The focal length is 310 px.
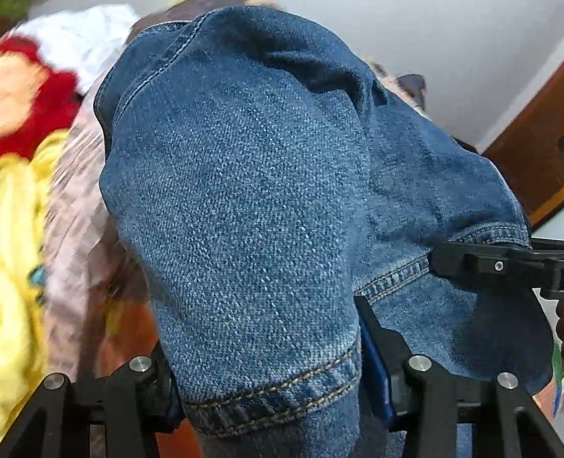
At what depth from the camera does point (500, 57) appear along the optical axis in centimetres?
142.8

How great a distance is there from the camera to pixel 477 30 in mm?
1288

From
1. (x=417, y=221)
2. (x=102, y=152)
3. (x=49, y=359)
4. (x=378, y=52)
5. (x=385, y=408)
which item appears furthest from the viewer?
(x=378, y=52)

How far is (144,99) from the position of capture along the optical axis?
9.9 centimetres

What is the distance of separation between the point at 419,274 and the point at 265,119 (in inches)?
4.03

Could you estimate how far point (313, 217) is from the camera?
0.087 metres

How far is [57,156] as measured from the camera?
0.958 ft

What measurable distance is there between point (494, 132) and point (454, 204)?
256.5 cm

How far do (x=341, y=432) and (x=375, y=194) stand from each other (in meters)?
0.106

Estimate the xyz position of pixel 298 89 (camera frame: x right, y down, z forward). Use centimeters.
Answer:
(0.6, -5.3, 11.0)

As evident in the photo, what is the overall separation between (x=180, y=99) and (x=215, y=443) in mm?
112

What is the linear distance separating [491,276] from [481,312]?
0.063 ft

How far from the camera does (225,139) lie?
9.1cm

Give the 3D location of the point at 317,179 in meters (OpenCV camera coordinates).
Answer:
(0.011, -0.015, 0.093)

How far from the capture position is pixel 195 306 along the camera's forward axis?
7.8 cm

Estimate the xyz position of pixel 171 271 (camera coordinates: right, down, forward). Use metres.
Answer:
(-0.031, 0.012, 0.083)

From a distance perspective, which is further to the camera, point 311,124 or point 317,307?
point 311,124

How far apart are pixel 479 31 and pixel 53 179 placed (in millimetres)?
2100

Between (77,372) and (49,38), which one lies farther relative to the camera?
(49,38)

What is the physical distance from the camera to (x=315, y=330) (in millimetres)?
76

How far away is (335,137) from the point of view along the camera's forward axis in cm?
10.6

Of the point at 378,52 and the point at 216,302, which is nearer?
the point at 216,302

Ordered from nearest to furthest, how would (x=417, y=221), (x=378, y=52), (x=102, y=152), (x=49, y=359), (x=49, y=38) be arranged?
(x=417, y=221), (x=49, y=359), (x=102, y=152), (x=49, y=38), (x=378, y=52)
